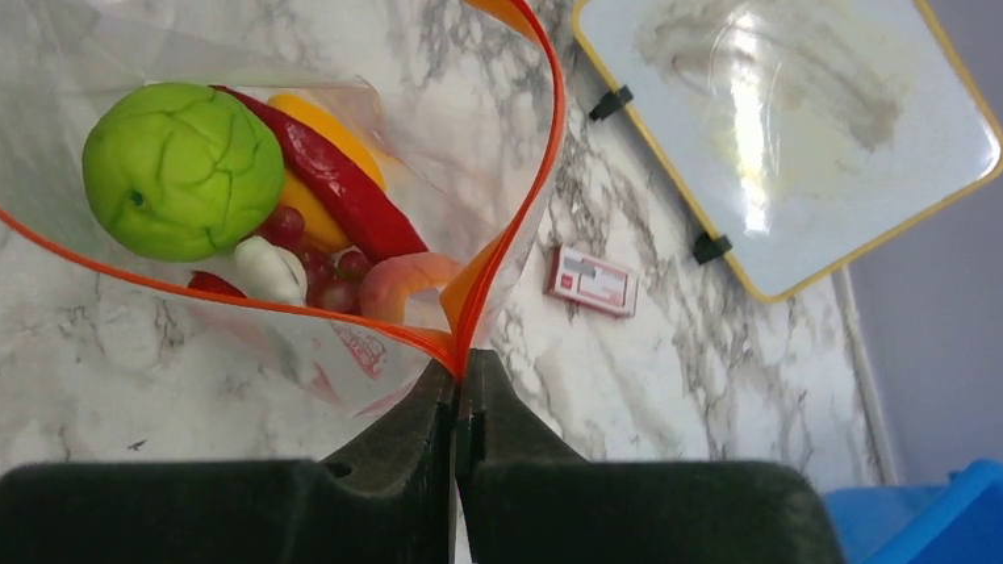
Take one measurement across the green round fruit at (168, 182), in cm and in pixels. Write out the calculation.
True size ≈ 7.1 cm
Endpoints: (114, 237), (244, 107)
Apparent size = sqrt((244 - 114)^2 + (237 - 107)^2) = 184 px
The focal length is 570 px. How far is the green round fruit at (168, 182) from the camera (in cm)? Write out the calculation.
Distance from the camera = focal length * true size / apparent size = 570 * 7.1 / 184 = 22.0 cm
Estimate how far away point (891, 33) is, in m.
0.412
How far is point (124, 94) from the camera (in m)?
0.323
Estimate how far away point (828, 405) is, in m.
0.536
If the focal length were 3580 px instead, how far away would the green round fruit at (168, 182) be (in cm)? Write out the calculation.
Distance from the camera = focal length * true size / apparent size = 3580 * 7.1 / 184 = 138.1 cm
